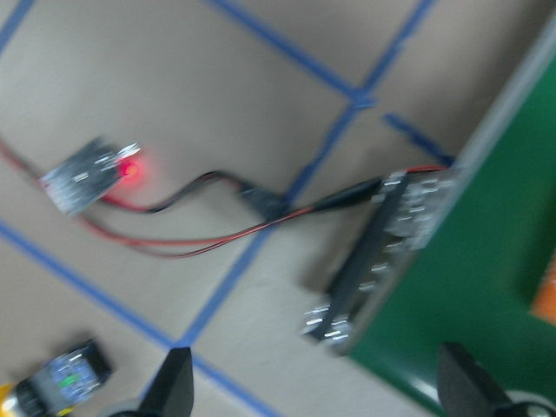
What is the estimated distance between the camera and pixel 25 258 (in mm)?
308

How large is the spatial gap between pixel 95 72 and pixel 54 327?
0.647 feet

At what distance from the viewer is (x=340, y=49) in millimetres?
295

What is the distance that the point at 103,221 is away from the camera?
11.99 inches

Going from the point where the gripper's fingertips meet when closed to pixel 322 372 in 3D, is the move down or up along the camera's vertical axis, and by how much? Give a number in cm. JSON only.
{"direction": "down", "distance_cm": 6.7}

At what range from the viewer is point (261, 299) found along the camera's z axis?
306 mm

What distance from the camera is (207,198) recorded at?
0.992ft

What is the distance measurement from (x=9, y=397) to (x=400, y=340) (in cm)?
28.0

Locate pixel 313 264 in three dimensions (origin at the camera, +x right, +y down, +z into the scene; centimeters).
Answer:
(2.5, 4.1, 30.4)

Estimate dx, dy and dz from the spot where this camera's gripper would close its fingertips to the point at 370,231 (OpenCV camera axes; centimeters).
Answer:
(4.4, -4.4, 9.0)

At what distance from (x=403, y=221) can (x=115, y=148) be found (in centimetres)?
21.3

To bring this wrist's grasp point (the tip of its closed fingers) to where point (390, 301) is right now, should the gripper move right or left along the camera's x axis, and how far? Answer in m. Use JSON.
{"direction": "right", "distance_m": 0.051}

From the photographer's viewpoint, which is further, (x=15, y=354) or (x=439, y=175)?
(x=15, y=354)

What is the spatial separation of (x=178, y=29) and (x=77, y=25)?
7.5cm

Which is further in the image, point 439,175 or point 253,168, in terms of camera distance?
point 253,168

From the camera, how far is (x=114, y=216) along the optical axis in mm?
304

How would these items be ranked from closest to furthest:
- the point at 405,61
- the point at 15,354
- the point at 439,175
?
1. the point at 439,175
2. the point at 405,61
3. the point at 15,354

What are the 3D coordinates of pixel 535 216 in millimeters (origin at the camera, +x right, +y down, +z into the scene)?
(144, 4, 227)

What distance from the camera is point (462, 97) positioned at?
29.5cm

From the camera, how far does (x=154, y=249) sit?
0.306m

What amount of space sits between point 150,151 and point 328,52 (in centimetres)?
15.1

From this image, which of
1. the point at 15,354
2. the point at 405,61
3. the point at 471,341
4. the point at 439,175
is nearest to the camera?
the point at 471,341

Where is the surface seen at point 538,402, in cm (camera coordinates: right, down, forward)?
(15.0, 11.2, 23.2)

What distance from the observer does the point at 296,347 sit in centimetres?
30.8

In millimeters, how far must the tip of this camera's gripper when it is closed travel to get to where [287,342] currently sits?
154

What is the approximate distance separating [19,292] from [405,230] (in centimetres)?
29.0

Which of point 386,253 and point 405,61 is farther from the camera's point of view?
point 405,61
